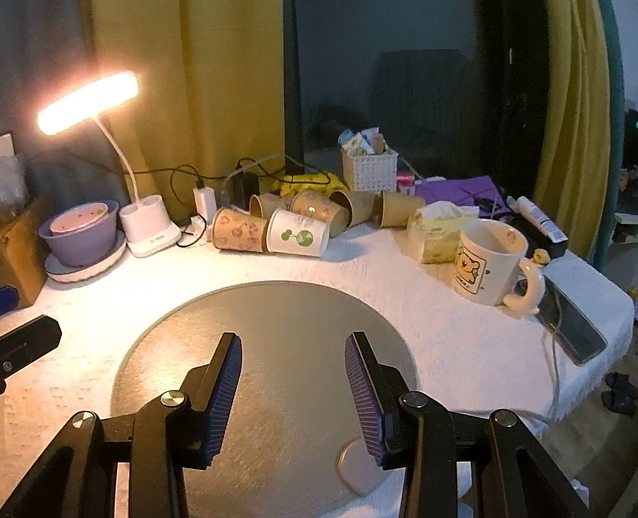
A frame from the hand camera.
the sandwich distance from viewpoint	No sandwich in this image.
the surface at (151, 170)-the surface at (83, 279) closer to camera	The surface at (83, 279).
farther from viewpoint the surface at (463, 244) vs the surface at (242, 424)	The surface at (463, 244).
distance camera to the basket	22.9 in.
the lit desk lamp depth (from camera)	20.1 in.
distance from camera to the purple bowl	15.6 in.
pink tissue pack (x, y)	Not in frame.
